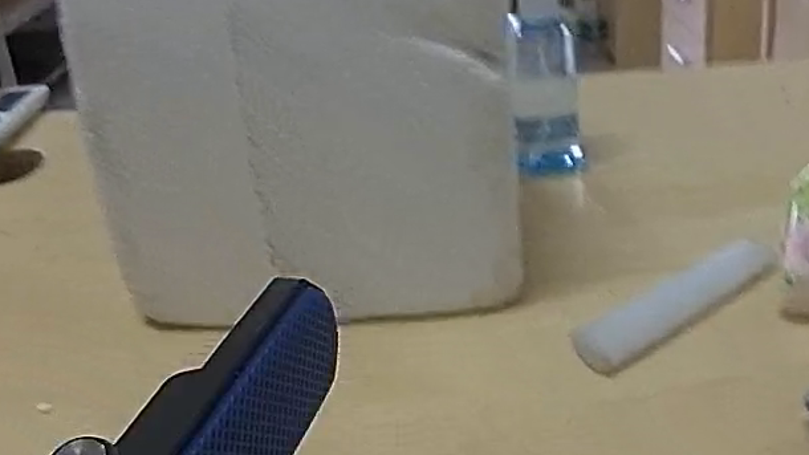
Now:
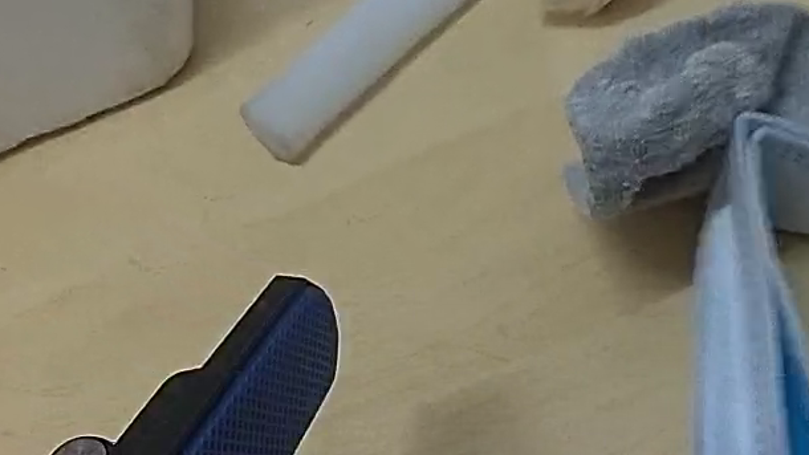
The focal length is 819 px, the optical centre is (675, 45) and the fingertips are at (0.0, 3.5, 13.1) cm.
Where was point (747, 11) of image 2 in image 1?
out of view
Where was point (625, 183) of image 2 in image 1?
out of view
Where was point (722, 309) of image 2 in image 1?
out of view
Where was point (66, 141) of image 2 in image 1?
[409, 326]
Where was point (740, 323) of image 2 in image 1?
out of view
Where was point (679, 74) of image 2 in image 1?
out of view
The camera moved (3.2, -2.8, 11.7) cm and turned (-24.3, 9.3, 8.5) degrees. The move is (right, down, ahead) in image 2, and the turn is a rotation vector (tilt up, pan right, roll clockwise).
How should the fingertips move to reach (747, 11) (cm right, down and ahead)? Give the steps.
Match in image 1: out of view, so can't triangulate
Depth: about 18.2 cm
Right of the camera = (x - centre x) * depth / focal length = (747 - 675) * 18.2 / 819 = 1.6 cm
Down from the camera = (y - centre y) * depth / focal length = (11 - 45) * 18.2 / 819 = -0.8 cm
Offset = (right, down, depth) - fingertips = (1.6, -0.8, 18.2) - (0.0, 3.5, 13.1) = (1.6, -4.3, 5.1) cm
Is that point where the fingertips would close? no
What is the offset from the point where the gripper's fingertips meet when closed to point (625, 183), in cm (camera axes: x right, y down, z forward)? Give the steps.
Match in image 1: out of view, so can't triangulate
Depth: about 13.1 cm
Right of the camera = (x - centre x) * depth / focal length = (625 - 675) * 13.1 / 819 = -0.8 cm
Down from the camera = (y - centre y) * depth / focal length = (183 - 45) * 13.1 / 819 = 2.2 cm
Offset = (right, down, depth) - fingertips = (-0.8, 2.2, 13.1) - (0.0, 3.5, 13.1) = (-0.8, -1.3, 0.0) cm
Is that point where the fingertips would close? maybe
